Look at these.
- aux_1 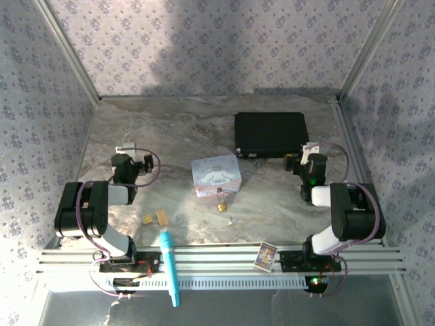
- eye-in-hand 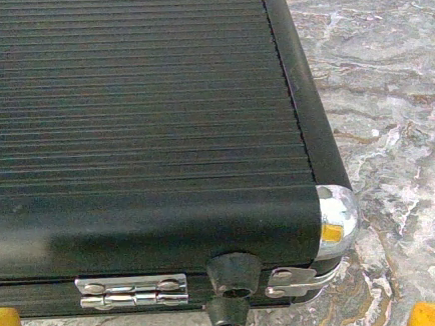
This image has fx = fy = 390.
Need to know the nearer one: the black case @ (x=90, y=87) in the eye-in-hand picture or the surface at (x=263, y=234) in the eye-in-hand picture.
the surface at (x=263, y=234) in the eye-in-hand picture
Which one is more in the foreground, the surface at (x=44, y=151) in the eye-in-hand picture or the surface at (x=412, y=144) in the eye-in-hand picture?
The surface at (x=44, y=151) in the eye-in-hand picture.
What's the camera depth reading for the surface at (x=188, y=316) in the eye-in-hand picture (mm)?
148 millimeters from the camera.
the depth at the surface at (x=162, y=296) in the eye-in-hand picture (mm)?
That's 116 millimeters.
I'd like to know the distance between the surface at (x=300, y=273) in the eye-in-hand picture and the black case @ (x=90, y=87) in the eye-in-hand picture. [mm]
88 millimeters
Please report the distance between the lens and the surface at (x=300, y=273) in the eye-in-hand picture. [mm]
115 millimeters from the camera.
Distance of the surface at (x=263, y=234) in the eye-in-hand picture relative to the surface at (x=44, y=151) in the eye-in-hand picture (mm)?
Roughly 65 millimeters in a straight line.
